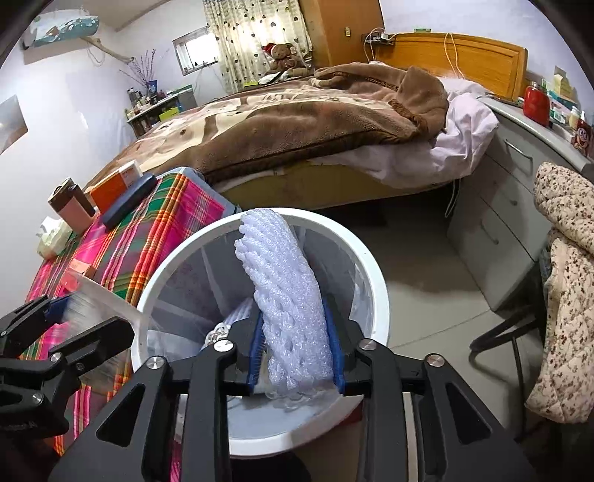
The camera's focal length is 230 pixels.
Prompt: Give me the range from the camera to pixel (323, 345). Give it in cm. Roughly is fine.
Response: ~8 centimeters

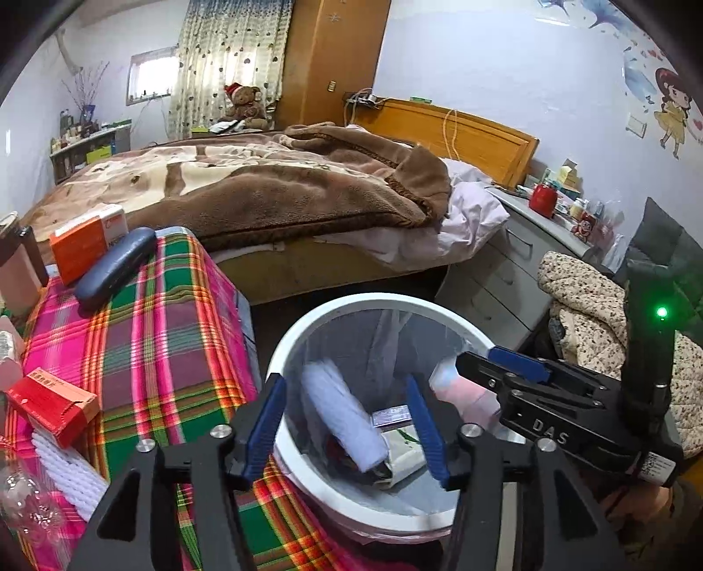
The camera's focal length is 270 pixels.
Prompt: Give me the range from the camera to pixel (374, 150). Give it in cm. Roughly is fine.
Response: ~101 centimeters

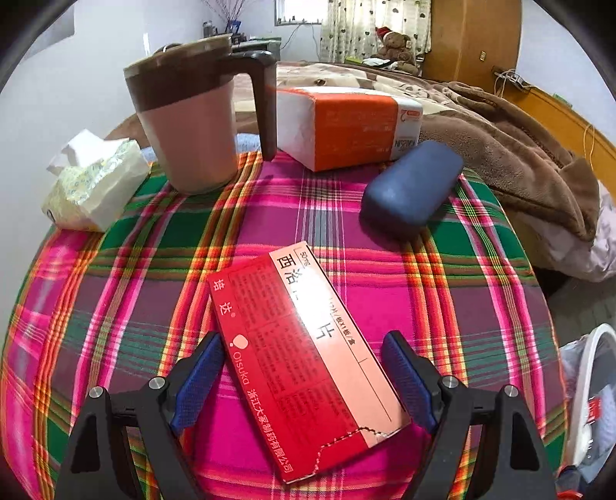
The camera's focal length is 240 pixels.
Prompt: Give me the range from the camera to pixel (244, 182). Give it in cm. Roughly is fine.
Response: ~19 centimeters

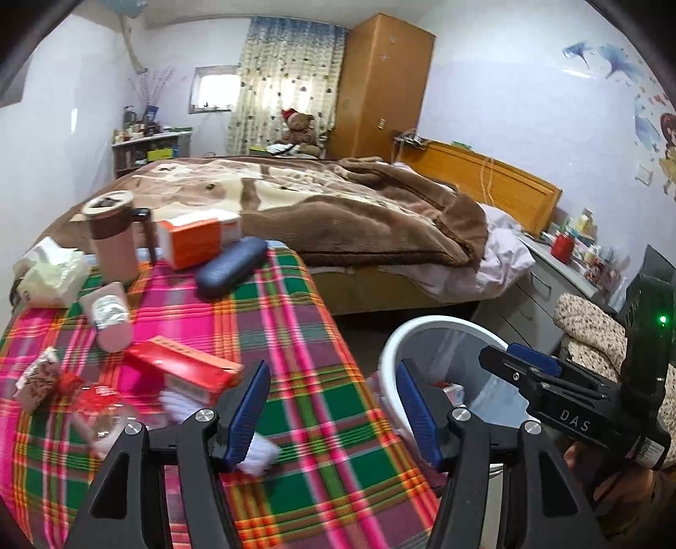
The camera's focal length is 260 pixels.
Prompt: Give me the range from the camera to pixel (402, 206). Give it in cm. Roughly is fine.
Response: ~109 centimeters

